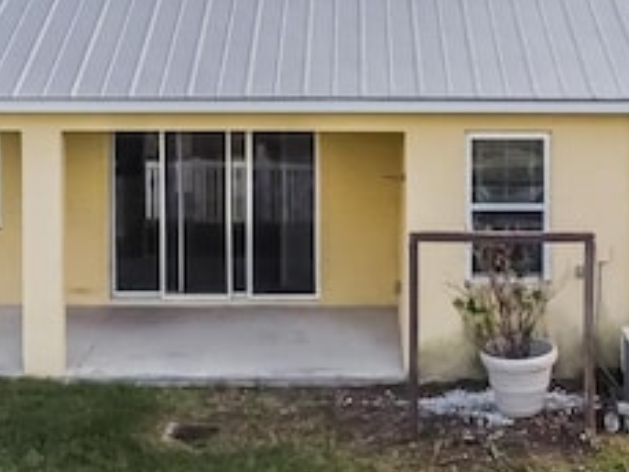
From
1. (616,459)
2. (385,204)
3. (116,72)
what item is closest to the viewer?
(616,459)

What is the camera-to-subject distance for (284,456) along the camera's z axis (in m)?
12.1

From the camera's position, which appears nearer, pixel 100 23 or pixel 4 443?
pixel 4 443

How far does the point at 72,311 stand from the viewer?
56.2 feet

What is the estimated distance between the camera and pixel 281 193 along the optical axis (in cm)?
1726

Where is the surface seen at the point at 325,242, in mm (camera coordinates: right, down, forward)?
(115, 72, 17250)

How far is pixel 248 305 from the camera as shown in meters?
17.3

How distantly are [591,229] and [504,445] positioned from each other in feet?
8.94

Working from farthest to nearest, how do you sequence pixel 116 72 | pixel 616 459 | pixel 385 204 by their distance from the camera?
pixel 385 204 > pixel 116 72 > pixel 616 459

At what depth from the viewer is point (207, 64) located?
1452cm

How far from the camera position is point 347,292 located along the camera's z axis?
17.3 meters

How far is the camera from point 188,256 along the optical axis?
1734 cm

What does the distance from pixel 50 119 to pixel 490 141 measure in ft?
12.5

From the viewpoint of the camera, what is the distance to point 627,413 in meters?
12.9

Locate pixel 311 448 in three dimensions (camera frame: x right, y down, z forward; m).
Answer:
(-0.02, 1.59, 12.34)

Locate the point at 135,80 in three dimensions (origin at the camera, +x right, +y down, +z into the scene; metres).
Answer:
(-1.53, -1.33, 14.20)

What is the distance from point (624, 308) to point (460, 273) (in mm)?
1492

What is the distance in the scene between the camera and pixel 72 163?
56.6 feet

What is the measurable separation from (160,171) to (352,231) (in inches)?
82.5

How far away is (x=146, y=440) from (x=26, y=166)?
3.03 meters

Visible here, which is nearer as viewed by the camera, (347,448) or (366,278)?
(347,448)

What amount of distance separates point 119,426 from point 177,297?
452 centimetres
